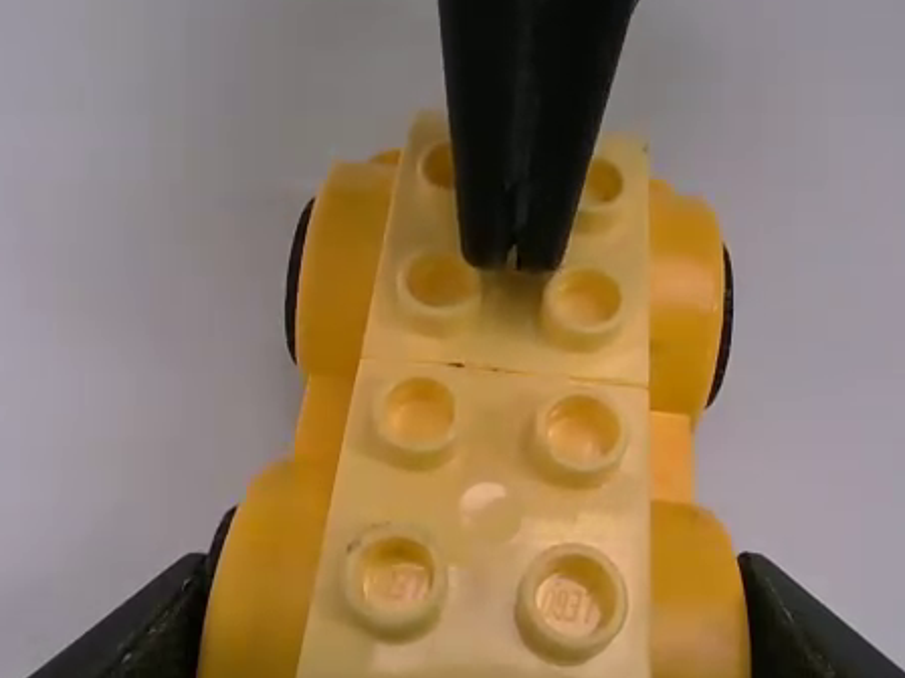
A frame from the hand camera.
How far back from the lens is the car at <493, 491>? (in centimetres) Tell me briefly.

I'd estimate 7.6cm.

The gripper needs to line up with the car at <493, 491>; what side-to-side move does that take? (in centimetres) Tell me briefly.

For the car at <493, 491>: 0.3cm right.

